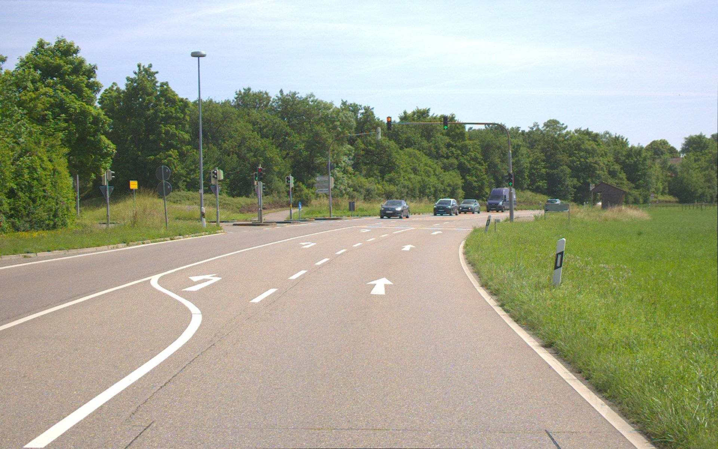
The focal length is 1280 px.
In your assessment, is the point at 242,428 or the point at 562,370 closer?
the point at 242,428

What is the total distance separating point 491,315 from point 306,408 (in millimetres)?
8683

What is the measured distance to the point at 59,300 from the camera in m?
18.9

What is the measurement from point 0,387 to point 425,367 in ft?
12.8

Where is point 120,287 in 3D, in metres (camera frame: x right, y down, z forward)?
(-4.11, 1.17, 22.37)

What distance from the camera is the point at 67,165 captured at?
2254 inches

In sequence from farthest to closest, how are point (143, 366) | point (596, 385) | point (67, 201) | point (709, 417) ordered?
point (67, 201)
point (143, 366)
point (596, 385)
point (709, 417)

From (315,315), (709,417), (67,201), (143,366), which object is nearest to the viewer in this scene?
(709,417)

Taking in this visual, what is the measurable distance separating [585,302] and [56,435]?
10.1 meters

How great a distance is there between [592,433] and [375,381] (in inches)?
114

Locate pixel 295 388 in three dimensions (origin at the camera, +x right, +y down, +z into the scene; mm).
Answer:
(-505, 1388, 10630)

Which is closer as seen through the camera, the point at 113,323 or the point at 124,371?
the point at 124,371

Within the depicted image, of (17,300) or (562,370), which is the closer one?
(562,370)

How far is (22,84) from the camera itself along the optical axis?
54.0 m

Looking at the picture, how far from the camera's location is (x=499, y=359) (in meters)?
12.8

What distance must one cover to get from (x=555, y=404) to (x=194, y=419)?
283 centimetres

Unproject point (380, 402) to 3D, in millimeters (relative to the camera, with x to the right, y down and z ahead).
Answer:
(188, 1405, 9944)

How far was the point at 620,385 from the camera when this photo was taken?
33.5ft

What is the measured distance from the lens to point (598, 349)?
12.1 meters

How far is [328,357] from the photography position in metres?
12.9

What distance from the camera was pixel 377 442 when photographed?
27.1 feet

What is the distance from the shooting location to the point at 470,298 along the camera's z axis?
21.2 m

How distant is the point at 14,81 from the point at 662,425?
163 ft
